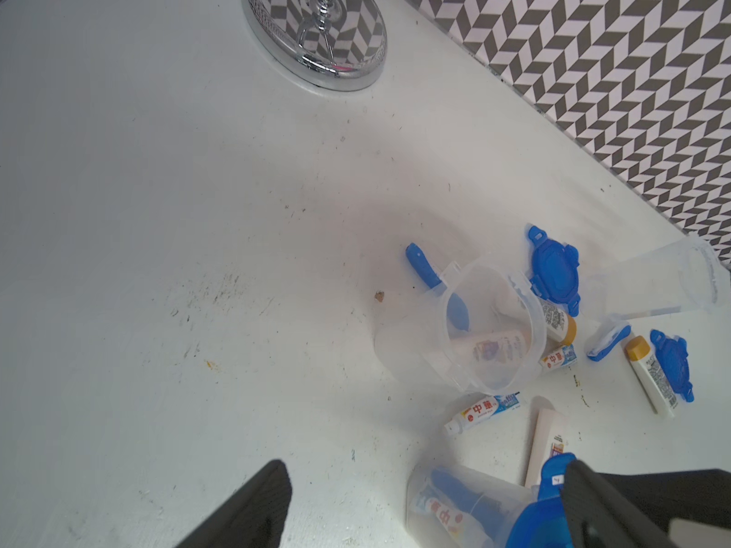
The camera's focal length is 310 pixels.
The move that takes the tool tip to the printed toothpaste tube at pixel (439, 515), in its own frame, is 0.02 m right, 0.17 m down and 0.08 m forward.
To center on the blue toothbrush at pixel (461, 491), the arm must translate right.
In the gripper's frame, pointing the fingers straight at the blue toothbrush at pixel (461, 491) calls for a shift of 0.04 m right and 0.15 m down.
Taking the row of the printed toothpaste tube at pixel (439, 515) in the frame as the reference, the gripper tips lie above it.
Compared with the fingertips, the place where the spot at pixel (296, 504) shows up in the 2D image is lower.
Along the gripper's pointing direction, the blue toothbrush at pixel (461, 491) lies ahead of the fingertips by 0.09 m.
